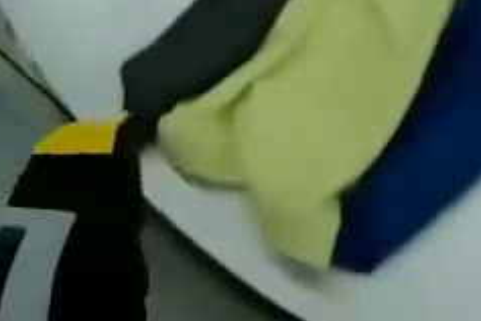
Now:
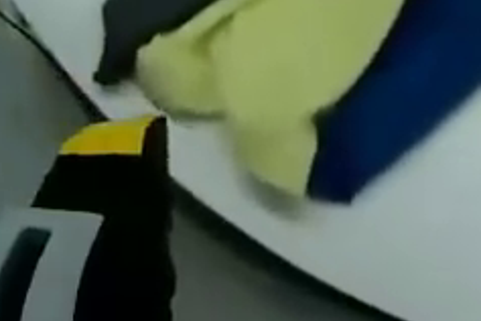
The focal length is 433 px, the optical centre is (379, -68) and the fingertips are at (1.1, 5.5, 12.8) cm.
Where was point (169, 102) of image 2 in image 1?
[191, 169]
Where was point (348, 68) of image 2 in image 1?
[369, 144]
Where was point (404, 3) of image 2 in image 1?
[425, 75]
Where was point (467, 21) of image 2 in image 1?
out of view
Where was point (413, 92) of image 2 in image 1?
[435, 167]
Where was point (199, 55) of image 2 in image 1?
[221, 125]
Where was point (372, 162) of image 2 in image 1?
[397, 234]
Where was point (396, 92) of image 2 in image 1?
[419, 165]
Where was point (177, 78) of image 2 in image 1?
[200, 147]
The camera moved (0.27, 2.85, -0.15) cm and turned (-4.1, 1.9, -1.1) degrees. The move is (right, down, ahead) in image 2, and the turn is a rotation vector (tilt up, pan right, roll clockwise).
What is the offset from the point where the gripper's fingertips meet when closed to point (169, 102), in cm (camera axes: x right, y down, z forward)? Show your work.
Same point in image 1: (191, 169)
Lens distortion: too large to triangulate
Depth ≈ 25.2 cm
Right of the camera ≈ -14.3 cm
Down from the camera ≈ 11.5 cm
Offset = (right, down, depth) - fingertips = (-14.3, 11.5, 25.2) - (1.1, 5.5, 12.8) = (-15.4, 6.0, 12.4) cm
Would closing now pinch that exact spot? no
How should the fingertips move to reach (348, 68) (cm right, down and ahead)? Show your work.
Same point in image 1: (369, 144)
Lens distortion: too large to triangulate
Depth ≈ 24.3 cm
Right of the camera ≈ -1.9 cm
Down from the camera ≈ 7.9 cm
Offset = (right, down, depth) - fingertips = (-1.9, 7.9, 24.3) - (1.1, 5.5, 12.8) = (-3.0, 2.4, 11.5) cm
Would closing now pinch that exact spot? no
